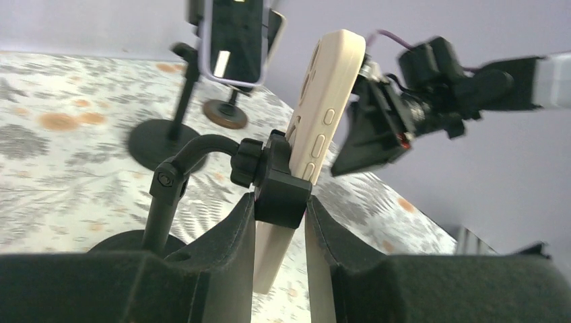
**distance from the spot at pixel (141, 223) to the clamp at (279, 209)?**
about 10 inches

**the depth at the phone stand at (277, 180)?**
about 5 inches

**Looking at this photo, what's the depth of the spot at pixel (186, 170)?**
about 7 inches

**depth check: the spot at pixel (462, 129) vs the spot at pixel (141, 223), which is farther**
the spot at pixel (462, 129)

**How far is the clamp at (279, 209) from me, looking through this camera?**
about 5 inches

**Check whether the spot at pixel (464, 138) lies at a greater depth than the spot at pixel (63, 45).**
yes

